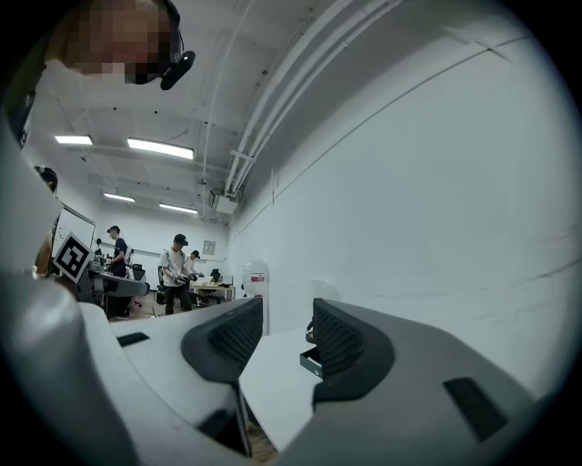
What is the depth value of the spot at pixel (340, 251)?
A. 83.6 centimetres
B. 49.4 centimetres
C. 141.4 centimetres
A.
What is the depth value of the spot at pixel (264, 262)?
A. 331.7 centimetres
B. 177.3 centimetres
B.
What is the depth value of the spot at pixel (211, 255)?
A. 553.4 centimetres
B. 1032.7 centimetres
A.
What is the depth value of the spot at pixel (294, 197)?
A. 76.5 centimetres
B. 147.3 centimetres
B.
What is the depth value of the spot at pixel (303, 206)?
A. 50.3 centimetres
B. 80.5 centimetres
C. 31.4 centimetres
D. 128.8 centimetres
D.
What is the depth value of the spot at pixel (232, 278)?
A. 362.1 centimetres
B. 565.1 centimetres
A.
